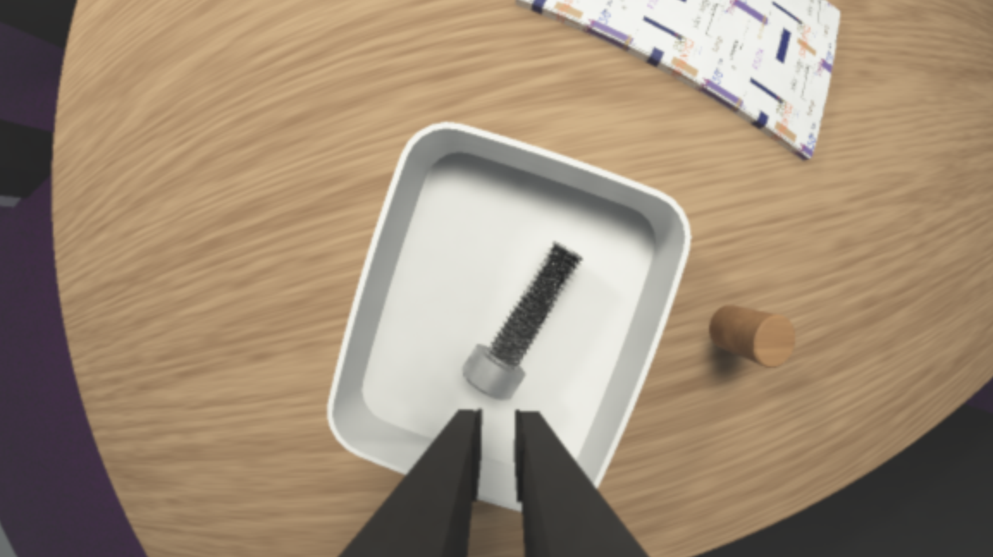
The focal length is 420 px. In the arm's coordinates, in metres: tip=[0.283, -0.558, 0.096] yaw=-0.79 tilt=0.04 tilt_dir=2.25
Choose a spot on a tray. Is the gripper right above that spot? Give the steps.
Tray: pixel (470, 277)
Spot straight below the gripper: (505, 374)
Offset right in the image ≈ -0.020 m
Offset up in the image ≈ 0.047 m
Image right, in the arm's axes = (cos(yaw), sin(yaw)) = (cos(-0.79), sin(-0.79)) = (0.704, -0.710)
Image up, in the arm's axes = (-sin(yaw), cos(yaw)) = (0.710, 0.704)
Move = offset right × image right + offset up × image up = -0.020 × (0.704, -0.710) + 0.047 × (0.710, 0.704) = (0.019, 0.047) m
Target = tip + move = (0.283, -0.558) + (0.019, 0.047) = (0.302, -0.511) m
Length of the move = √(0.019² + 0.047²) = 0.051 m
Lined up (within 0.02 m)? 0.051 ≥ 0.02, so no
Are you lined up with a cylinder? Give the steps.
Cylinder: pixel (752, 334)
Spot straight below the gripper: (505, 374)
Offset right in the image ≈ 0.122 m
Offset up in the image ≈ 0.024 m
Image right, in the arm's axes = (cos(yaw), sin(yaw)) = (cos(-0.79), sin(-0.79)) = (0.704, -0.710)
Image up, in the arm's axes = (-sin(yaw), cos(yaw)) = (0.710, 0.704)
Move = offset right × image right + offset up × image up = 0.122 × (0.704, -0.710) + 0.024 × (0.710, 0.704) = (0.103, -0.070) m
Target = tip + move = (0.283, -0.558) + (0.103, -0.070) = (0.386, -0.628) m
Length of the move = √(0.103² + (-0.070)²) = 0.125 m
Lined up (within 0.02 m)? 0.125 ≥ 0.02, so no
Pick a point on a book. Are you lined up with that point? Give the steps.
Book: pixel (692, 9)
Spot straight below the gripper: (505, 374)
Offset right in the image ≈ 0.117 m
Offset up in the image ≈ 0.225 m
Image right, in the arm's axes = (cos(yaw), sin(yaw)) = (cos(-0.79), sin(-0.79)) = (0.704, -0.710)
Image up, in the arm's axes = (-sin(yaw), cos(yaw)) = (0.710, 0.704)
Move = offset right × image right + offset up × image up = 0.117 × (0.704, -0.710) + 0.225 × (0.710, 0.704) = (0.242, 0.075) m
Target = tip + move = (0.283, -0.558) + (0.242, 0.075) = (0.525, -0.483) m
Length of the move = √(0.242² + 0.075²) = 0.253 m
Lined up (within 0.02 m)? 0.253 ≥ 0.02, so no
